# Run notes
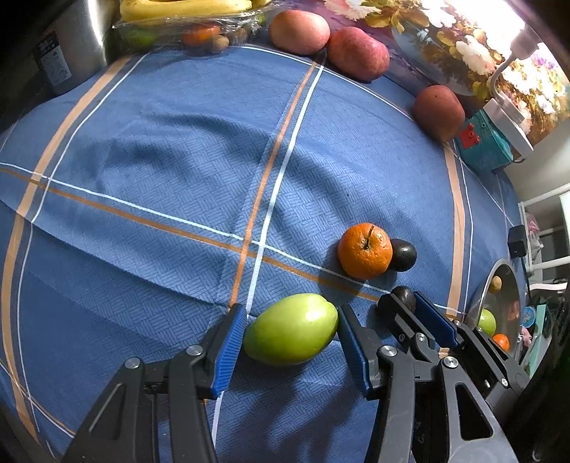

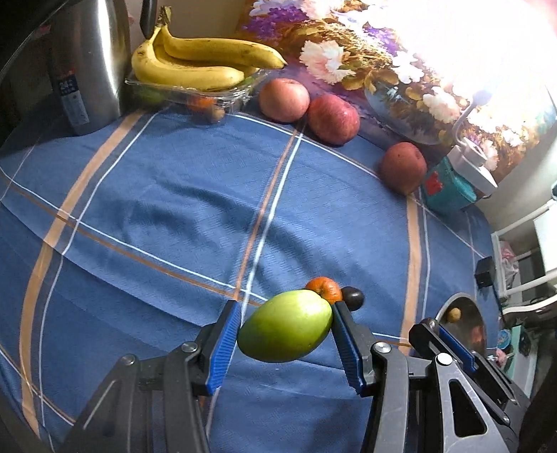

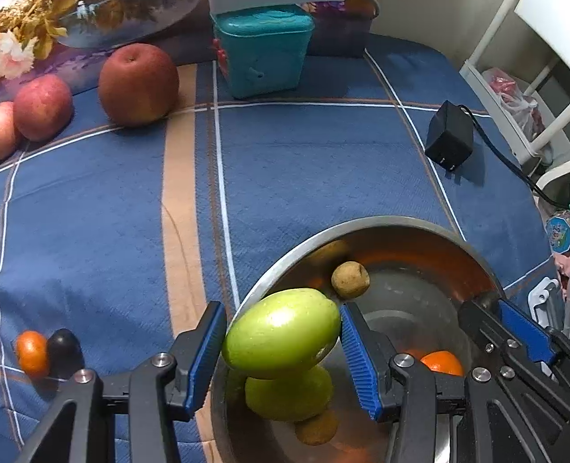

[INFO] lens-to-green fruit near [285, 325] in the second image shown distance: 9.5 cm.
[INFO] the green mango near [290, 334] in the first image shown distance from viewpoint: 10.0 cm.
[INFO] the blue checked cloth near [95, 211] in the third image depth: 18.4 cm.
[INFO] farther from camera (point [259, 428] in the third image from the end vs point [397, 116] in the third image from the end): Point [397, 116] in the third image from the end.
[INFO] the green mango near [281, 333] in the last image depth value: 9.7 cm.
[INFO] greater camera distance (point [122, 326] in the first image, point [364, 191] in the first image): Point [364, 191] in the first image.
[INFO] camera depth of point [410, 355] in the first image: 9.4 cm.
